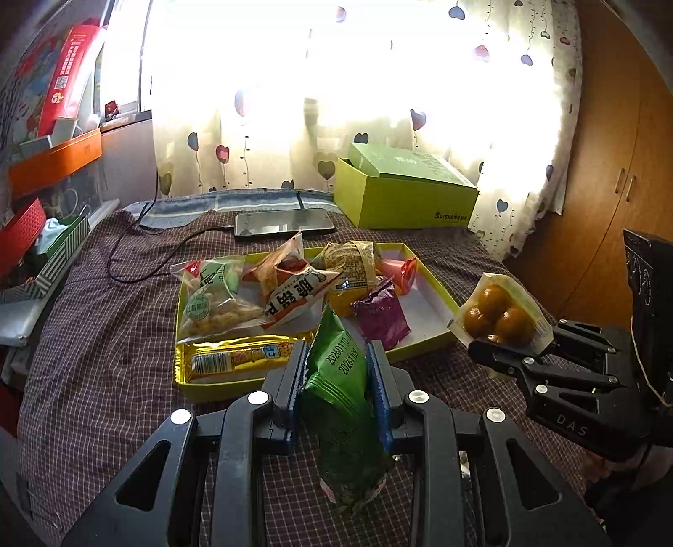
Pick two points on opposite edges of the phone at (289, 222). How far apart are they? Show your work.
Real span ≈ 15.8 cm
Edges: (234, 226), (330, 220)
Span in pixels = √((330 - 234)² + (226 - 220)²) = 96 px
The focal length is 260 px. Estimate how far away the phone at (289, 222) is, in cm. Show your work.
Distance from the camera = focal length · real span / span in pixels = 260 · 15.8 / 96 = 42.8 cm
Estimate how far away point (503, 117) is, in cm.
55.5
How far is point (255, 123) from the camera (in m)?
0.46
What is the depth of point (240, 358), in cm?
18.1
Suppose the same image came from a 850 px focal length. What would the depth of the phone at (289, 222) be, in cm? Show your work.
Distance from the camera = focal length · real span / span in pixels = 850 · 15.8 / 96 = 139.9 cm
